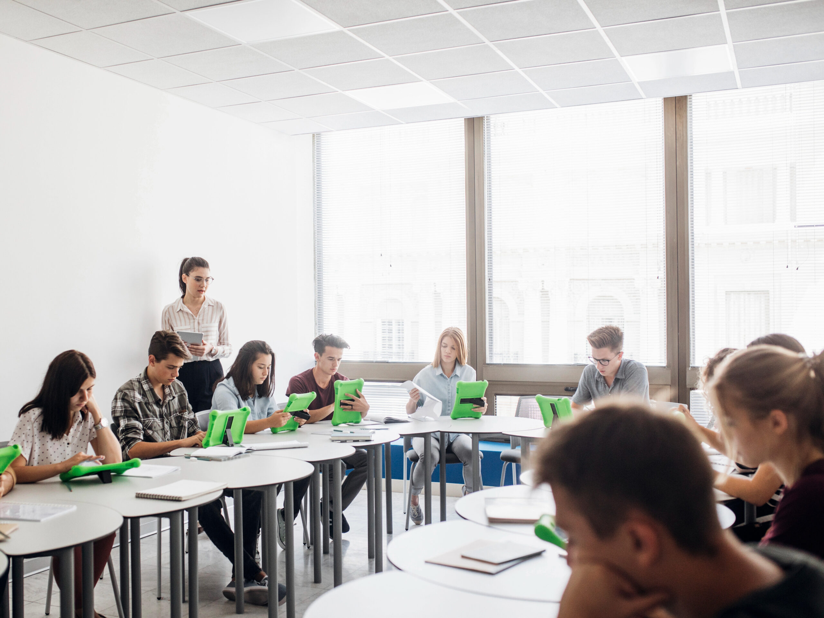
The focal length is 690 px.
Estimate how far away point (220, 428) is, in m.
3.307
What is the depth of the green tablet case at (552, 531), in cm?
169.7
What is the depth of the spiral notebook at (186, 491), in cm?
241.0
